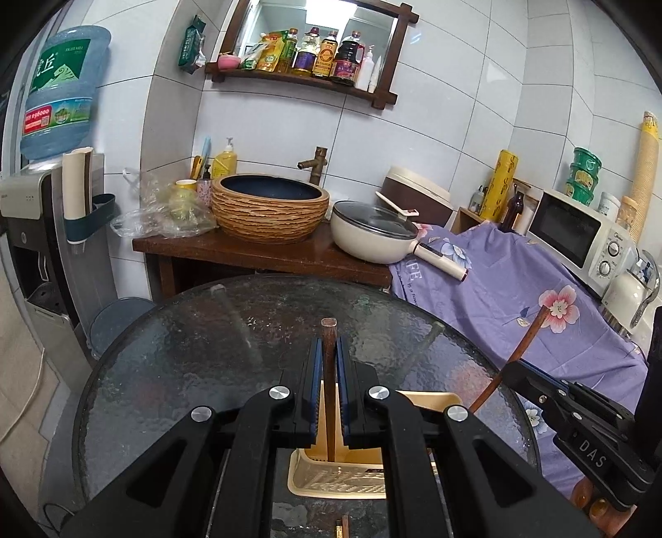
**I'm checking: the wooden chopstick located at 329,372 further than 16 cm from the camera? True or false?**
false

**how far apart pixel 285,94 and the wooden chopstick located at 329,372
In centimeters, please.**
105.4 cm

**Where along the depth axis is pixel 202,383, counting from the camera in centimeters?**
31.3 cm

